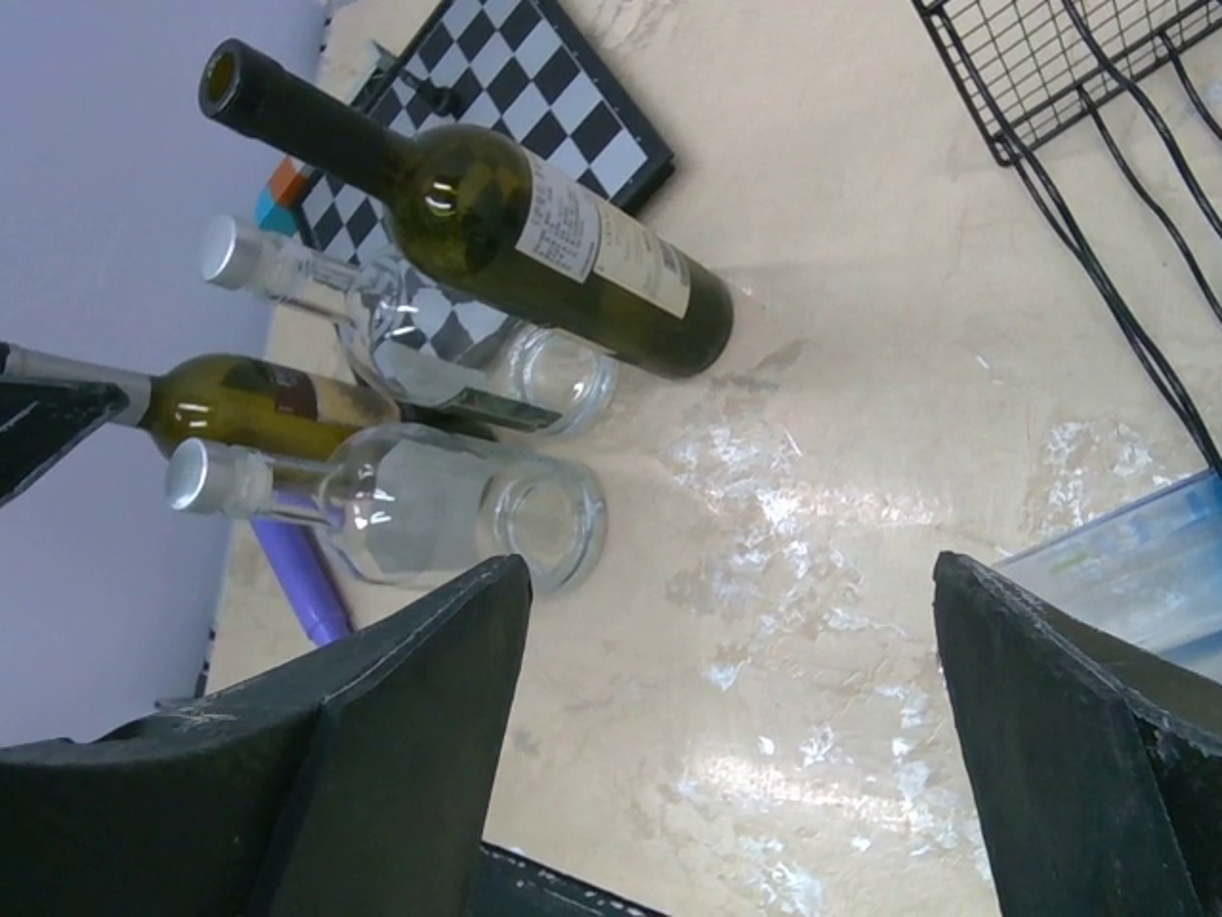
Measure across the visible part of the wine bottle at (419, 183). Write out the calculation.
Actual span ≈ 28.8 cm
Edge pixels: (203, 75), (728, 337)
Span in pixels = √((728 − 203)² + (337 − 75)²) = 587 px
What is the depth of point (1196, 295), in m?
0.382
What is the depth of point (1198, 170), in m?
0.390
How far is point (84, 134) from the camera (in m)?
0.704
